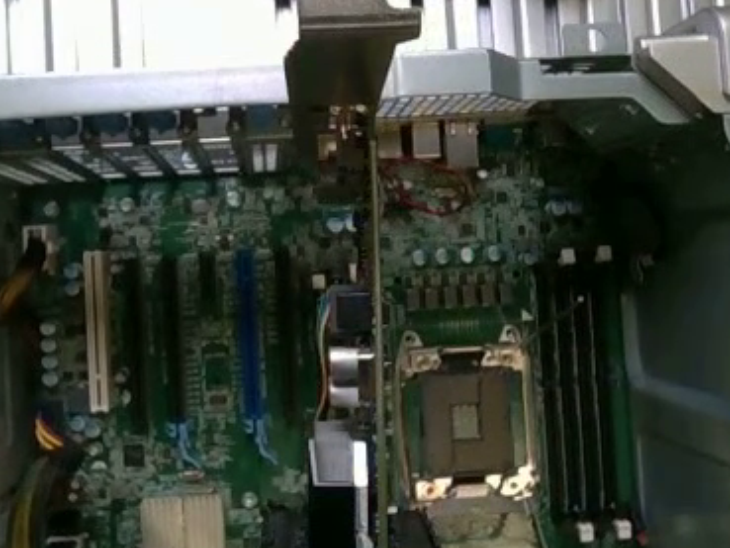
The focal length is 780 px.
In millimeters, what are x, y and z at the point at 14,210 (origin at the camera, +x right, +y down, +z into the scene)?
(-189, -34, 402)

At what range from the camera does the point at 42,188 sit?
411mm

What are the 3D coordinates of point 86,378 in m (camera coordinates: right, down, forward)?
(-0.152, 0.057, 0.413)

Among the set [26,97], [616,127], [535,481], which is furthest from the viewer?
[535,481]

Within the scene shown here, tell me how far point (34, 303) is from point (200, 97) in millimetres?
197

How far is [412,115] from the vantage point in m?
0.401

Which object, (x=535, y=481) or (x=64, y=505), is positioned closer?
(x=64, y=505)

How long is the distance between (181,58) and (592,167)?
0.243 metres

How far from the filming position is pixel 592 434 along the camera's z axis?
0.447m

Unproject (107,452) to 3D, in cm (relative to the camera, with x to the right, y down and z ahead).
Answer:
(-14.0, 9.7, 41.6)

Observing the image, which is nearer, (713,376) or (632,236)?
(713,376)

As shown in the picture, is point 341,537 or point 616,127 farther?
point 616,127

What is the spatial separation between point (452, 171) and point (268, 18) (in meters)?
0.140

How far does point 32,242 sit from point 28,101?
0.117 m

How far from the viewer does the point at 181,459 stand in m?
0.420

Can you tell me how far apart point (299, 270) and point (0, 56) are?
0.700 feet

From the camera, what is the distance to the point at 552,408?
0.444 metres

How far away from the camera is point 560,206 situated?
44.1 centimetres

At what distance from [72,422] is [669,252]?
318 millimetres

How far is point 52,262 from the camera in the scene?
0.405 m

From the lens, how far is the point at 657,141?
36.3 centimetres

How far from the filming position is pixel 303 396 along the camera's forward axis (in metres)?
0.428

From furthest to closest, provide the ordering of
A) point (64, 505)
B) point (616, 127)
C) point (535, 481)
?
point (535, 481) → point (64, 505) → point (616, 127)
